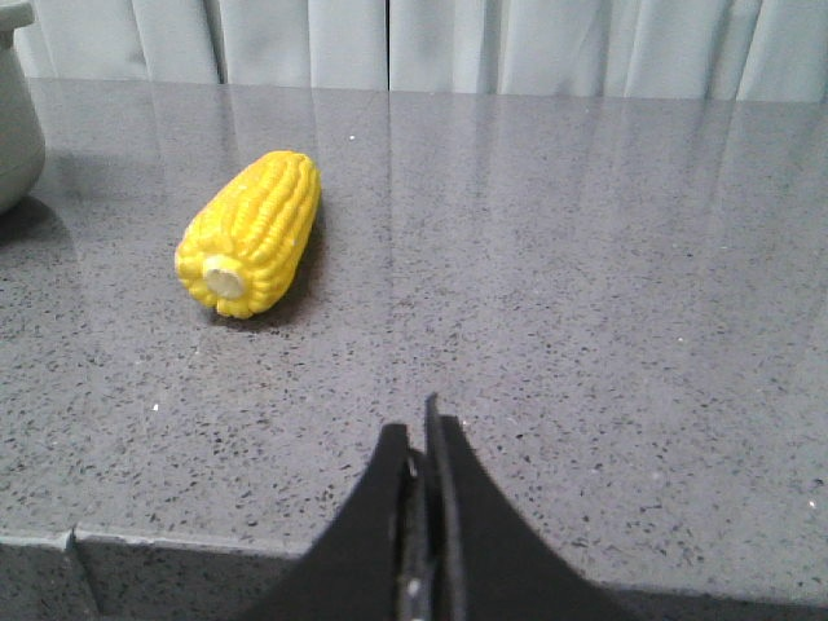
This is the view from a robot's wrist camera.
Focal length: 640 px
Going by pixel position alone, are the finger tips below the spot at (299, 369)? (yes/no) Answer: Yes.
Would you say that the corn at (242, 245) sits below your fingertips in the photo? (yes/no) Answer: No.
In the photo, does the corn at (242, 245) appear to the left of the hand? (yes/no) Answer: yes
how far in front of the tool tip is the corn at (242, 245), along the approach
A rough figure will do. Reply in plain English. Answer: The fingertips would draw even with the corn at (242, 245) after a forward move of 16 centimeters.
